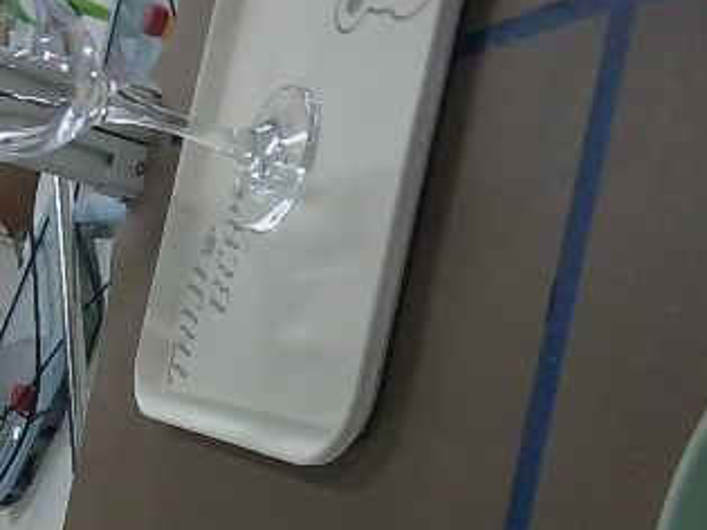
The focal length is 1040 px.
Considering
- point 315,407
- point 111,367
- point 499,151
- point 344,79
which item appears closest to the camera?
point 499,151

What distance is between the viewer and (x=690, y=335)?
0.275m

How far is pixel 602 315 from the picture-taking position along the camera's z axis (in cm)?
30.2

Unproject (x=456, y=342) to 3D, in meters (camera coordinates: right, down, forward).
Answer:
(0.034, 0.026, 0.352)

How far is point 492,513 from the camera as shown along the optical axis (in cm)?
31.7

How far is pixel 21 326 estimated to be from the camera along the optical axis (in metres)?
1.106

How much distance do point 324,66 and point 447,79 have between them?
0.099 m

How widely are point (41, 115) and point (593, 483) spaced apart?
258 mm

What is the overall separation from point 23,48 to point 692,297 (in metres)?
0.269

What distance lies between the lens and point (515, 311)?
0.332m

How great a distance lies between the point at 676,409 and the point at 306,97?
10.18 inches

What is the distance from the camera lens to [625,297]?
0.296m

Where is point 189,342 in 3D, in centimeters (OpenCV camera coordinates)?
(-8.4, 4.0, 53.1)

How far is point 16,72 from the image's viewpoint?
0.408 meters

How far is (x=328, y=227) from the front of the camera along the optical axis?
0.439 metres

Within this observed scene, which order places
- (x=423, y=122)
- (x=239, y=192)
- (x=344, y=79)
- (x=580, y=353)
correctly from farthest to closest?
(x=239, y=192), (x=344, y=79), (x=423, y=122), (x=580, y=353)

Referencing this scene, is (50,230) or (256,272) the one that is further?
(50,230)

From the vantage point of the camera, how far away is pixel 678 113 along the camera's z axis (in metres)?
0.298

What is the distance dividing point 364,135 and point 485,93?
0.238ft

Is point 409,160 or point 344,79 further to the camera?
point 344,79

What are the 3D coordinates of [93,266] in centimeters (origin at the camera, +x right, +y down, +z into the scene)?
(-24.4, 0.0, 96.5)

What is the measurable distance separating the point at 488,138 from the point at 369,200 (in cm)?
6.6

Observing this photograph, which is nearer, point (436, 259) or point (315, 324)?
point (436, 259)
